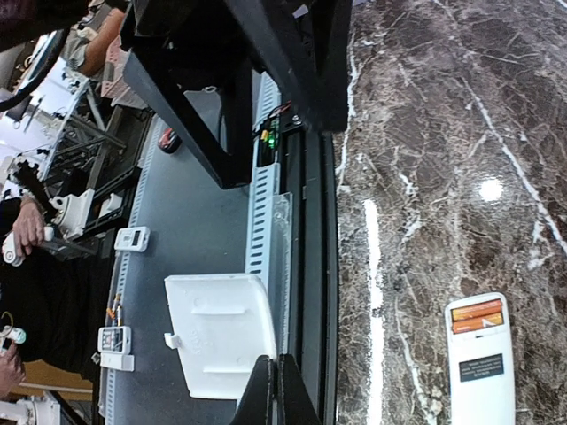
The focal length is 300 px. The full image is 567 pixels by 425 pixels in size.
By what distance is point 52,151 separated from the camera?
95.80 inches

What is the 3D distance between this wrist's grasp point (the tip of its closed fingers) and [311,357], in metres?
0.22

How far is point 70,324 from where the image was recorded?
25.71 inches

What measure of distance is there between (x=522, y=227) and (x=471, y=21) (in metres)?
0.29

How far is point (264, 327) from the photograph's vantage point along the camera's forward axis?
0.09m

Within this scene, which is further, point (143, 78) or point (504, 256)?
point (504, 256)

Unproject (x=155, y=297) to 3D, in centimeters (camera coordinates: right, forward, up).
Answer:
(-20.5, 48.0, -14.3)

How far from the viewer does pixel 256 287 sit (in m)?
0.09

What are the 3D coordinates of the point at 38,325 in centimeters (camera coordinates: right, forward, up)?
(-62.6, 59.8, -29.6)

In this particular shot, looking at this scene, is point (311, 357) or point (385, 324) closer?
point (385, 324)

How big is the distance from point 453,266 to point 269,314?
0.716 ft

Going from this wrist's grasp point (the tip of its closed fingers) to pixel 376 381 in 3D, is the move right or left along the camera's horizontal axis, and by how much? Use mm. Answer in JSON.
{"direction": "right", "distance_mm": 93}

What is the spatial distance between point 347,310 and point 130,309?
1.402 ft

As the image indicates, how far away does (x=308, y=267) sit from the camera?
33.0 centimetres

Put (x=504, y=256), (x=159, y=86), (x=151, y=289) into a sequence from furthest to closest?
(x=151, y=289) > (x=504, y=256) > (x=159, y=86)

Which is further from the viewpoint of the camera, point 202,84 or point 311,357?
point 311,357

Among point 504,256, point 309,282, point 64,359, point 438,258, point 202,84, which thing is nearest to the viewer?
point 202,84

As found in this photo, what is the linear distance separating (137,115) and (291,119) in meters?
3.27

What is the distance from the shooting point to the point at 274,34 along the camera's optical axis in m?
0.07

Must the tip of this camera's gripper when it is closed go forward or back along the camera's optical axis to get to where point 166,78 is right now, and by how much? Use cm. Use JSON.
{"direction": "forward", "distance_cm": 2.2}

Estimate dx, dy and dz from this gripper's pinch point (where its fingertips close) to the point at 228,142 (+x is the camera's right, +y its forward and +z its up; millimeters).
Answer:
(-21, 37, 83)

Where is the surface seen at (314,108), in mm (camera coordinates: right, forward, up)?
(11, 81, 29)

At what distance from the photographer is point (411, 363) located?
0.23 metres

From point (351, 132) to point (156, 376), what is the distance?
463 mm

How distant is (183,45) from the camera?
12.7 cm

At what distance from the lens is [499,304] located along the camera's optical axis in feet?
0.63

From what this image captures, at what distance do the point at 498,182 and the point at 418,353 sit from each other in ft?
0.57
